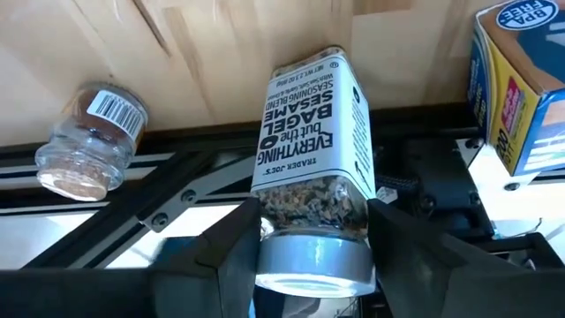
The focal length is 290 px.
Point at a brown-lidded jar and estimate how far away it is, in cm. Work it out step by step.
Position in the image: (88, 150)
Edge pixels: (66, 197), (114, 85)
Span in pixels = √((114 - 66)² + (197 - 85)²) = 122 px
Real span ≈ 6.5 cm
Depth = focal length × real span / span in pixels = 290 × 6.5 / 122 = 15.5 cm
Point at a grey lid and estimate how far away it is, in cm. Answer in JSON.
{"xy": [315, 258], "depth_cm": 8.2}
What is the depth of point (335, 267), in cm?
8.2
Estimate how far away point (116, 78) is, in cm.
16.1
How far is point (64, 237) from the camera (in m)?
0.153
